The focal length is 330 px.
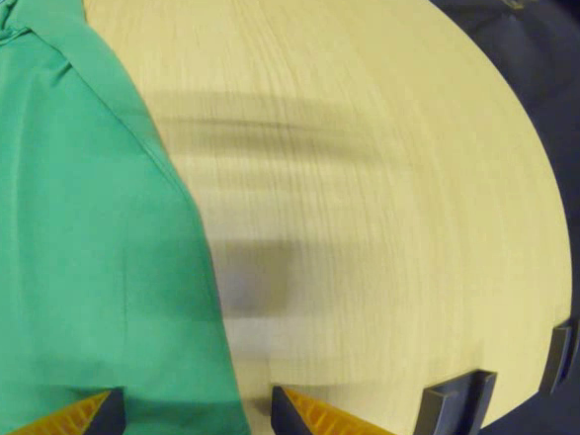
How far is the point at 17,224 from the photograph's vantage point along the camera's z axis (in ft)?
0.376

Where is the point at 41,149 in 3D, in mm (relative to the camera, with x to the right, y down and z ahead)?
(-125, -47, 126)

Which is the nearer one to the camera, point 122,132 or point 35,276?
point 35,276

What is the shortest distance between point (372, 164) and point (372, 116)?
0.039 meters

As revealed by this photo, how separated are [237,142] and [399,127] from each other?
10.7 centimetres

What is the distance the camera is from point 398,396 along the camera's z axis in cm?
15.3

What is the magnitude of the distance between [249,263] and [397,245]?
83 mm

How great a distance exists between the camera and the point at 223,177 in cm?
15.0

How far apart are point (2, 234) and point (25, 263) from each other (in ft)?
0.078

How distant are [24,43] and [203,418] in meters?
0.308

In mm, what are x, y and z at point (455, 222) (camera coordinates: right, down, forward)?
(109, 0, 185)

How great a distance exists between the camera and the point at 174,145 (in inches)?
5.84

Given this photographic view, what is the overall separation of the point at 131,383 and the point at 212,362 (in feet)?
0.135

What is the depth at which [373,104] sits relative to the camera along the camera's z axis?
0.192 metres

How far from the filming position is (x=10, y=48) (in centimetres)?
13.6

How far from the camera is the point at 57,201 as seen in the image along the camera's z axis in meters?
0.123

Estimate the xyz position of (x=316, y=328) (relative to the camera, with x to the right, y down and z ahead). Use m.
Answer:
(0.015, 0.060, 0.147)

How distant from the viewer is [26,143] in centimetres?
12.4

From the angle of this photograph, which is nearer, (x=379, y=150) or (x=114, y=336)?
(x=114, y=336)

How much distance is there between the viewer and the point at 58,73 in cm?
14.0

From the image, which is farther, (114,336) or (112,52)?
(112,52)
